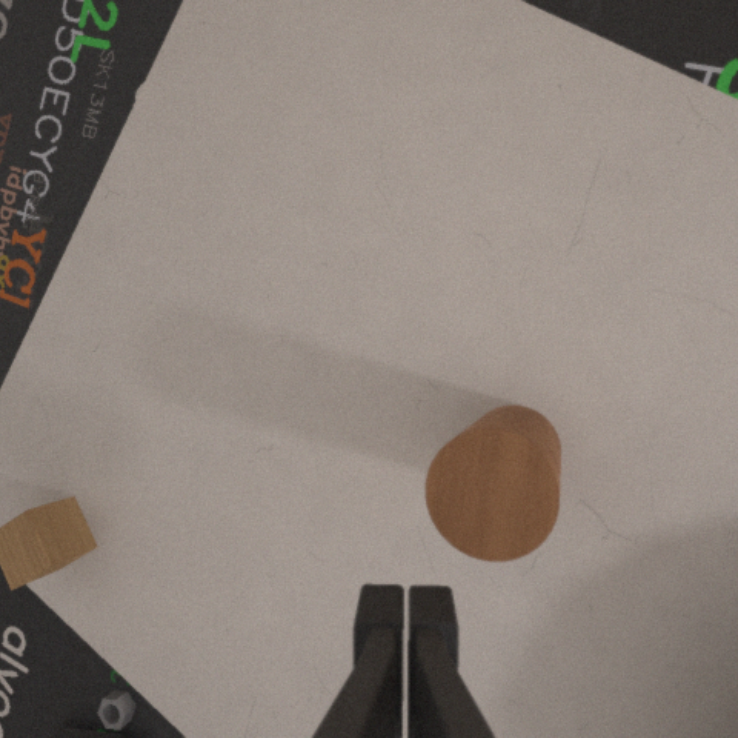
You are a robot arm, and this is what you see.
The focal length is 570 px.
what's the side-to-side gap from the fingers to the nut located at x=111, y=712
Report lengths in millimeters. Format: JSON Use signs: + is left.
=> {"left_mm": 130}
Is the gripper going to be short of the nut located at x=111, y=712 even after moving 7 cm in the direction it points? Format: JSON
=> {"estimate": true}
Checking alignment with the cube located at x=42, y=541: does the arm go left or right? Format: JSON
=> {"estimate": "left"}
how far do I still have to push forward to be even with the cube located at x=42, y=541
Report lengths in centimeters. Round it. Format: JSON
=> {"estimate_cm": 9}
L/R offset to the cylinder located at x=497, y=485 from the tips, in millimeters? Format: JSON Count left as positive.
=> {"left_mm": -22}
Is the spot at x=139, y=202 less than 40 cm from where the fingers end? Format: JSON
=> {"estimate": true}
